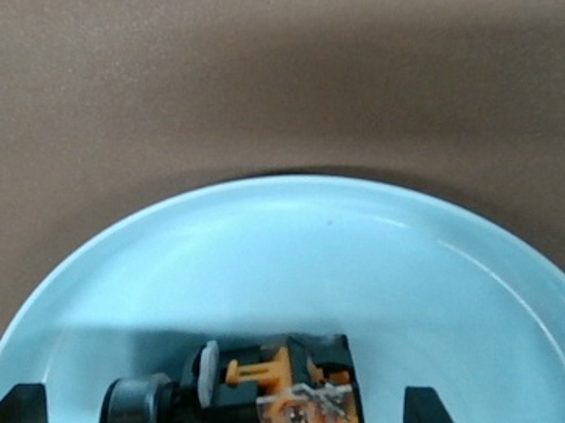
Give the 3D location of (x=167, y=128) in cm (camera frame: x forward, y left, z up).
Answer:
(16.1, 3.1, 2.3)

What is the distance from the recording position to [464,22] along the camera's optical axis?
15.1 cm

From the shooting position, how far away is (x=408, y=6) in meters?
0.151

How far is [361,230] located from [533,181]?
4.7cm

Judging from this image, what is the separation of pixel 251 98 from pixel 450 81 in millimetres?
52

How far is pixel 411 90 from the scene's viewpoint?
0.512ft

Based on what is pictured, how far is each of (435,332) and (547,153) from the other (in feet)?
0.184

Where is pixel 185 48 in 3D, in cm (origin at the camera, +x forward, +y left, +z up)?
(15.6, 2.5, 4.3)

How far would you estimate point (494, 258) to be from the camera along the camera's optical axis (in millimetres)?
156

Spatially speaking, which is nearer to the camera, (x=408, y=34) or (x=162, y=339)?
(x=408, y=34)

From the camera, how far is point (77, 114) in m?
0.161

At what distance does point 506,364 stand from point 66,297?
4.82 inches

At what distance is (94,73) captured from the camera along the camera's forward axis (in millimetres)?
158

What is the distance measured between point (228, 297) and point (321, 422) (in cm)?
4.1

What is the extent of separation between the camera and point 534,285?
0.514ft

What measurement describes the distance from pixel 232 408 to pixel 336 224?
5.3 centimetres

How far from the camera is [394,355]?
170 millimetres

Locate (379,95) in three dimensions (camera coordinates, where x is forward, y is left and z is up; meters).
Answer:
(0.157, -0.025, 0.030)

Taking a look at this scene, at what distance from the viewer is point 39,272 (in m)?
0.174
